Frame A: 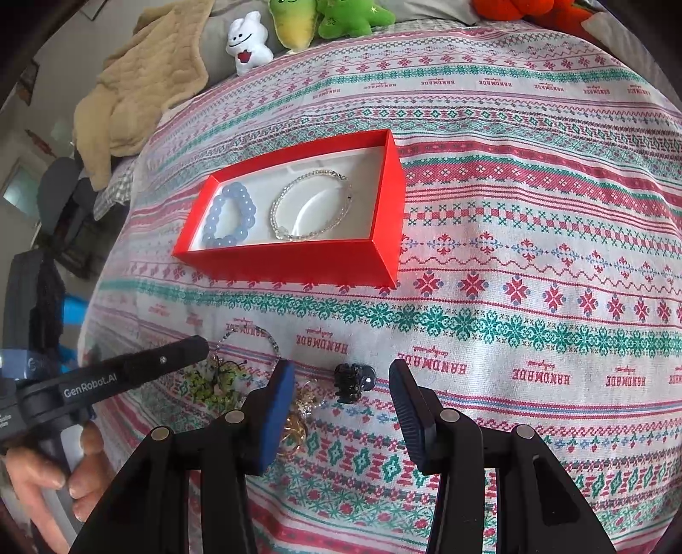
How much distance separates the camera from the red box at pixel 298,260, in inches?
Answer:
6.1
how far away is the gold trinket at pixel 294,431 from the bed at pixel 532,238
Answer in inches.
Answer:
7.8
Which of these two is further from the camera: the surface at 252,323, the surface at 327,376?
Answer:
surface at 252,323
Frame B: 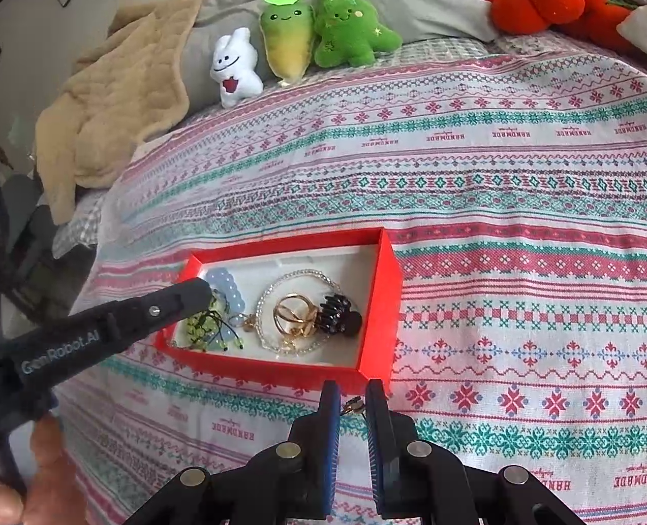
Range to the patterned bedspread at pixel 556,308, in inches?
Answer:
6.2
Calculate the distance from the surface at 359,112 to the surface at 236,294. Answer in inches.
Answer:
10.4
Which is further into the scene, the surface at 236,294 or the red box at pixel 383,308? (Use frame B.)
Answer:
surface at 236,294
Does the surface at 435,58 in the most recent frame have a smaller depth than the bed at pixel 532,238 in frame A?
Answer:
nope
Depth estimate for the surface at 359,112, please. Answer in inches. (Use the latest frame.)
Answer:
13.9
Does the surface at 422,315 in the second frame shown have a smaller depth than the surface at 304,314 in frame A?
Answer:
nope
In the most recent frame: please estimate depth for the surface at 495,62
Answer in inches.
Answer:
11.8
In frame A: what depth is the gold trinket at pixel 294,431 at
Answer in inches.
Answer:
5.9
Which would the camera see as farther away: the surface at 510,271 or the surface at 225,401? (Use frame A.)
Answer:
surface at 225,401
